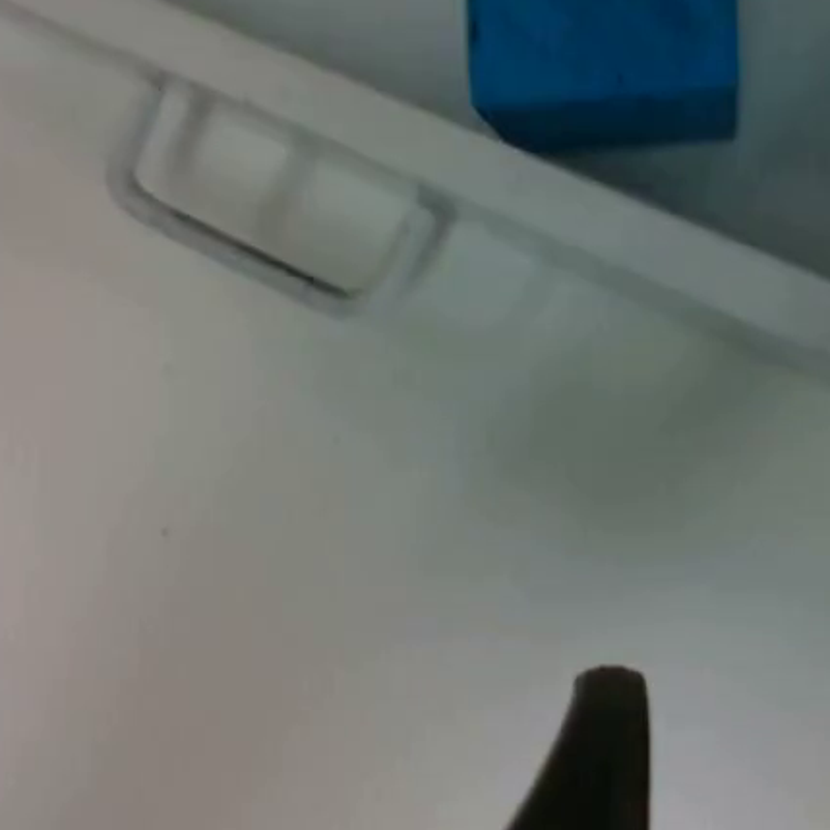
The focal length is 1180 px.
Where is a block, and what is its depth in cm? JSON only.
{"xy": [604, 31], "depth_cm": 21.2}
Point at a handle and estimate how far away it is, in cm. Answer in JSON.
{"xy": [273, 207], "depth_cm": 27.4}
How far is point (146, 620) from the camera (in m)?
0.27
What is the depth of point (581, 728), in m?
0.10
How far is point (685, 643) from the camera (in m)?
0.26
